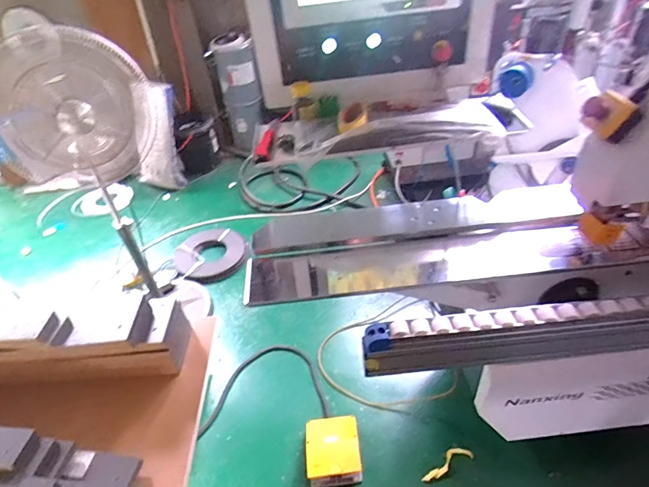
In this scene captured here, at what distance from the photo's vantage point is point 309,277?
153.3 cm

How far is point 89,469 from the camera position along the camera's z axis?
688 millimetres

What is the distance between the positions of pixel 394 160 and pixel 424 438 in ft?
5.31

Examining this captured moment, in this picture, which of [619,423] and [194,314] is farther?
[194,314]

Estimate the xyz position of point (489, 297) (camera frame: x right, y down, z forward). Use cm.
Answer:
(37.3, 12.2, 93.9)

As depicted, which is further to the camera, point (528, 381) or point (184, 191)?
point (184, 191)

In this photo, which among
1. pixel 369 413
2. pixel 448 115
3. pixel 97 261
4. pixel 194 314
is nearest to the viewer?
pixel 448 115

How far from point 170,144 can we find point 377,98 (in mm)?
1935

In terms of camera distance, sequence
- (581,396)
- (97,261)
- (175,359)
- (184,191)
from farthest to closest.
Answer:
(184,191), (97,261), (581,396), (175,359)

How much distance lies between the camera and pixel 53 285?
2.13 metres

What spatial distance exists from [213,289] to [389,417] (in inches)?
41.29

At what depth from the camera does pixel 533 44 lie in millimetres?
2248

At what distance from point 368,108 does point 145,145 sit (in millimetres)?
2063

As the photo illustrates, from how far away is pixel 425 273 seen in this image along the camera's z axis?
135.8 centimetres

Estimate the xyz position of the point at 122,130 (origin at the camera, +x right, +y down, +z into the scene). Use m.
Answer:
(-0.708, -0.395, 1.450)

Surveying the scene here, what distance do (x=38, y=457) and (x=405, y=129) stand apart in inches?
36.51

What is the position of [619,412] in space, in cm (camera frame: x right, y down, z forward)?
(87.2, 49.9, 122.2)

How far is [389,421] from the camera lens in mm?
1558

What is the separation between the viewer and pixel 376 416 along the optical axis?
1574 millimetres

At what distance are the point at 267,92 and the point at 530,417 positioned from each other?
3.885ft

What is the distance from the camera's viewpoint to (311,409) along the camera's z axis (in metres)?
1.62

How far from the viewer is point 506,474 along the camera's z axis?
4.543ft

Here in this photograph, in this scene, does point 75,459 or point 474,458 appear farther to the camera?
point 474,458
